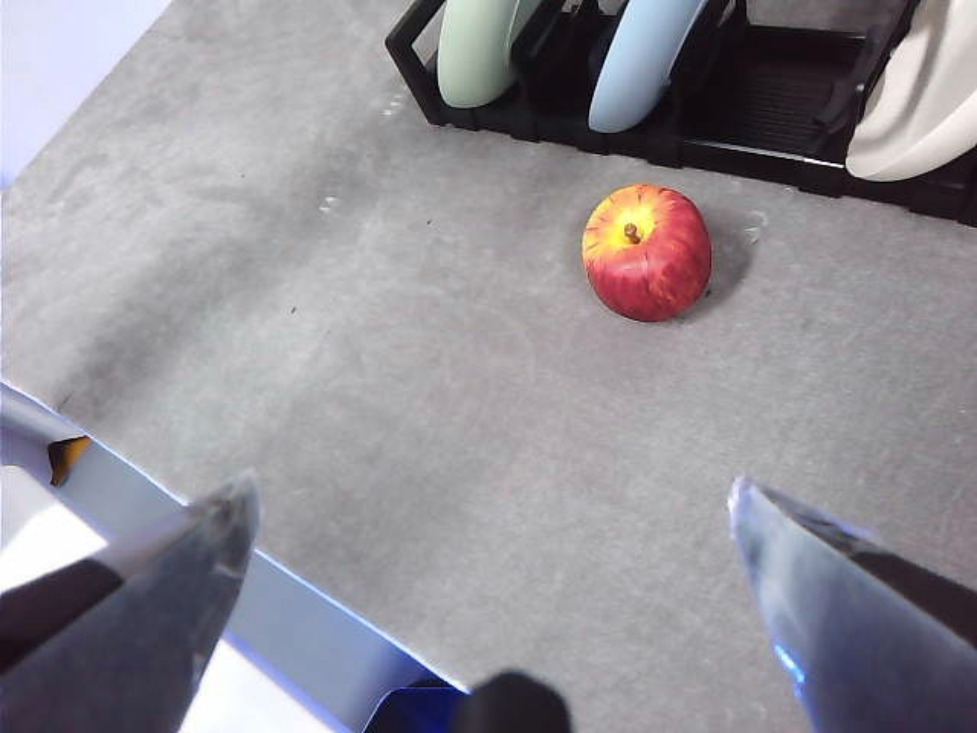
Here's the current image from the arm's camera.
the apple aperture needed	7.0 centimeters
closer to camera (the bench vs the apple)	the apple
